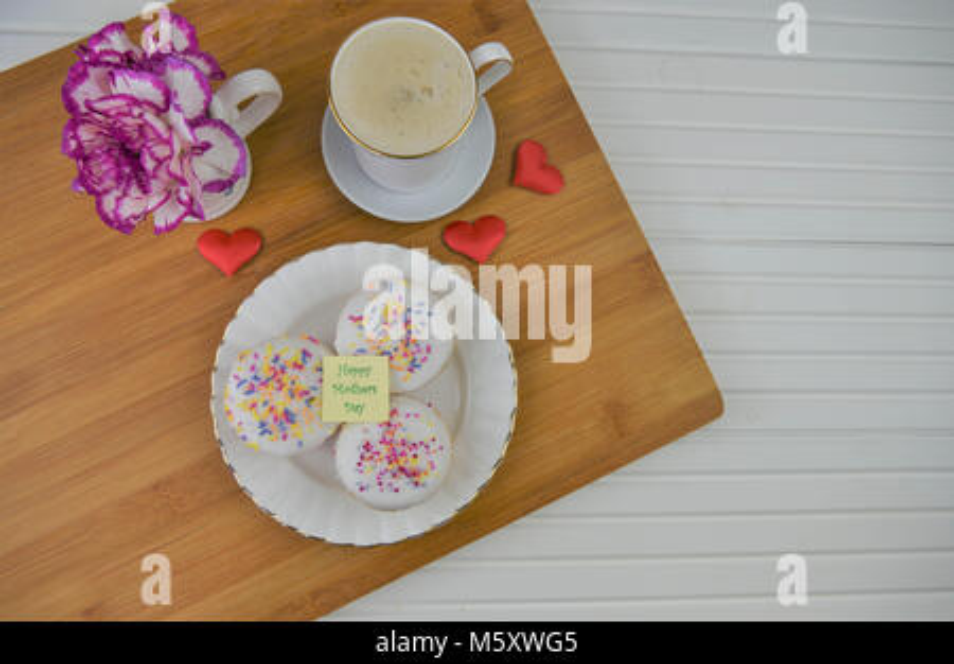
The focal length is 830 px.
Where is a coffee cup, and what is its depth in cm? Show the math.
Location: (410, 98)
Edge pixels: (365, 172), (448, 35)
Size in the image = √((448 - 365)² + (172 - 35)²) = 160 px
Real size ≈ 8.9 cm
Depth = focal length · real size / size in the image = 830 · 8.9 / 160 = 46.2 cm
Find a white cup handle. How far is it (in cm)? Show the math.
Location: (242, 94)
Edge pixels: (213, 115), (278, 83)
Size in the image = √((278 - 213)² + (115 - 83)²) = 72 px
Real size ≈ 4.0 cm
Depth = focal length · real size / size in the image = 830 · 4.0 / 72 = 46.1 cm
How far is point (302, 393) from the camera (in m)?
0.468
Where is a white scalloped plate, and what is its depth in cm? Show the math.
Location: (314, 472)
Edge pixels: (246, 300), (469, 501)
Size in the image = √((469 - 246)² + (501 - 300)²) = 300 px
Real size ≈ 17.5 cm
Depth = focal length · real size / size in the image = 830 · 17.5 / 300 = 48.4 cm
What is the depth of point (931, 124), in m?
0.622
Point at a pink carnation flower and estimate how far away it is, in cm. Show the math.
Location: (147, 130)
Edge pixels: (117, 24), (174, 228)
Size in the image = √((174 - 117)² + (228 - 24)²) = 212 px
Real size ≈ 10.6 cm
Depth = focal length · real size / size in the image = 830 · 10.6 / 212 = 41.5 cm
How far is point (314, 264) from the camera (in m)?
0.483
